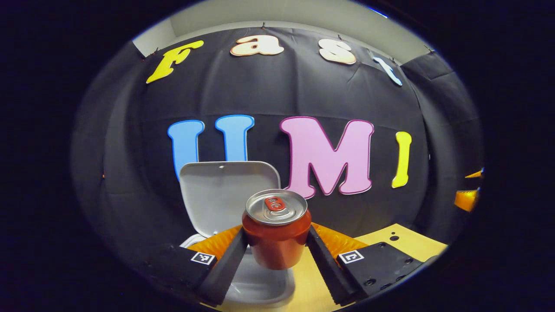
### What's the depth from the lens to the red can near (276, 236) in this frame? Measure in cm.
9.2 centimeters

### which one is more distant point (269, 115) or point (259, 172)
point (269, 115)

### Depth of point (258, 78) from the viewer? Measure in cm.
42.4 centimeters

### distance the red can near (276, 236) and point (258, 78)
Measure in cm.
53.3 centimeters

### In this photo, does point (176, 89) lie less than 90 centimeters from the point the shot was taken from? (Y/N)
Y

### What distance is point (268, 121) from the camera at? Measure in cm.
44.0 centimeters

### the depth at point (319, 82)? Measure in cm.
43.5 centimeters

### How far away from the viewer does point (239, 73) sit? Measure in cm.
41.6 centimeters

